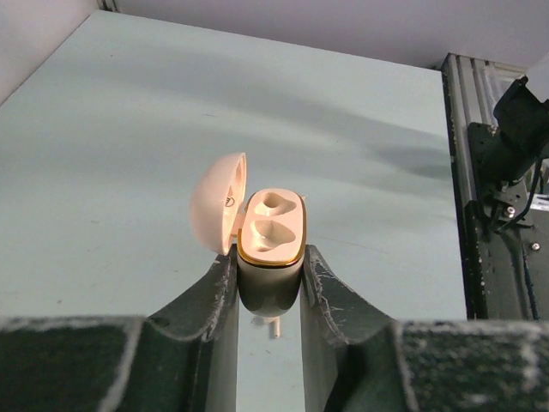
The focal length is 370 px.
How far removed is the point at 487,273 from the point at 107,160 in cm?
53.1

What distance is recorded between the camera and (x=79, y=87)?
2.013 feet

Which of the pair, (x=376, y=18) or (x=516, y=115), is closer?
(x=516, y=115)

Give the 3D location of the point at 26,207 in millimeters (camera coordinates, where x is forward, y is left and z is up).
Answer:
(474, 319, -2)

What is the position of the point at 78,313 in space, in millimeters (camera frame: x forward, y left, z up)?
(403, 214, -118)

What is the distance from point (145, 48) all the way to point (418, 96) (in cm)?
51.2

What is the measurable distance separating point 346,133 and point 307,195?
0.481 feet

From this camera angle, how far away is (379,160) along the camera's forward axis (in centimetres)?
56.5

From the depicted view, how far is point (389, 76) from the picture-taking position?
692mm

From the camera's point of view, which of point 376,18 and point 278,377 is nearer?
point 278,377

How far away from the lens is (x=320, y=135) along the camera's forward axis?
1.923ft

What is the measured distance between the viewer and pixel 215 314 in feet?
0.269

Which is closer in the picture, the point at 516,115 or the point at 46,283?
the point at 46,283

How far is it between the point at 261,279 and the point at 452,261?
0.423 meters

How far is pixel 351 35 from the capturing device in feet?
2.468

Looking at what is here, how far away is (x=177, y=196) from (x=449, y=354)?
19.20 inches

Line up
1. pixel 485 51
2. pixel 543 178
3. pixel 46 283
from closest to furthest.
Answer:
1. pixel 46 283
2. pixel 543 178
3. pixel 485 51

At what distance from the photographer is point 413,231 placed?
1.618ft

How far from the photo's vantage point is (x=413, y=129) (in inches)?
24.06

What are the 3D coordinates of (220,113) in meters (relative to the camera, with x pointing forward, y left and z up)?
(0.601, 0.088, 0.150)

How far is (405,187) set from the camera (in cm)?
53.7

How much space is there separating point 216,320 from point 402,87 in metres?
0.690

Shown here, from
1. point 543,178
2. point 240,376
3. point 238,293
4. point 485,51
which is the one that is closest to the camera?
point 238,293
